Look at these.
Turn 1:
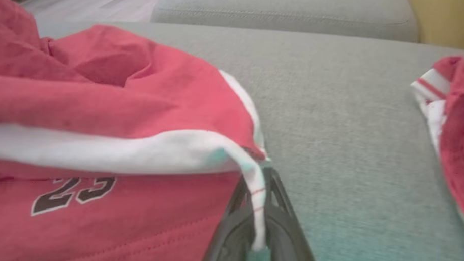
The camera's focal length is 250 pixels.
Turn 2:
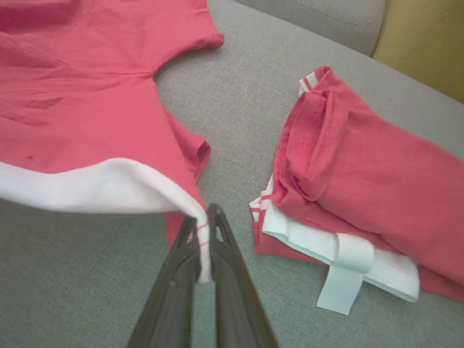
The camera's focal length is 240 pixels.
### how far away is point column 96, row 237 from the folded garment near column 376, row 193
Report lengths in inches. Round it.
approx. 8 in

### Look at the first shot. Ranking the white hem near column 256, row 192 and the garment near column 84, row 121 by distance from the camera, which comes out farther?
the garment

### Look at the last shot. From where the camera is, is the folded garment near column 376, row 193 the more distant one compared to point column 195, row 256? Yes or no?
yes

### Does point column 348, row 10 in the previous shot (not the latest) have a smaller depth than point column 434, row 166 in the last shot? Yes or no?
no

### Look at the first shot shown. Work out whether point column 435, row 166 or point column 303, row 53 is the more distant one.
point column 303, row 53

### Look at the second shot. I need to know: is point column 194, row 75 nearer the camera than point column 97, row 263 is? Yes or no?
no

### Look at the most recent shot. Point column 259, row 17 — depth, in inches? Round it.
approx. 14 in

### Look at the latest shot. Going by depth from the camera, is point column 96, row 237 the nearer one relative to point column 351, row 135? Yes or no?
yes

